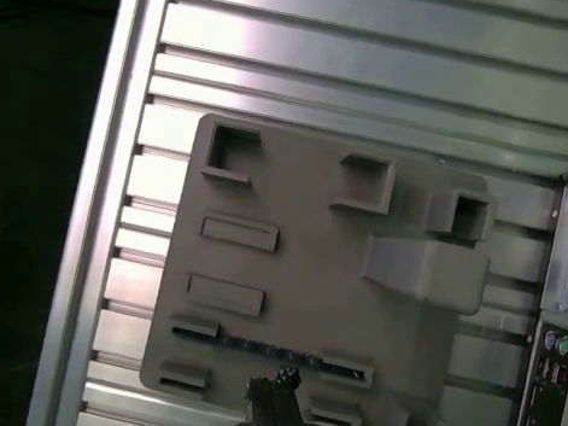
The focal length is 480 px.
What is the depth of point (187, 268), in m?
0.352
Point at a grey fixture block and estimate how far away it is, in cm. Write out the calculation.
Position in the image: (440, 274)
Opposite edges: (416, 300), (432, 240)
Size in pixels = √((432 - 416)² + (300 - 240)²) = 62 px
Real size ≈ 2.7 cm
Distance from the camera = focal length × real size / size in pixels = 480 × 2.7 / 62 = 20.9 cm
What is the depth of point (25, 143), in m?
1.184
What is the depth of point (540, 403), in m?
0.319
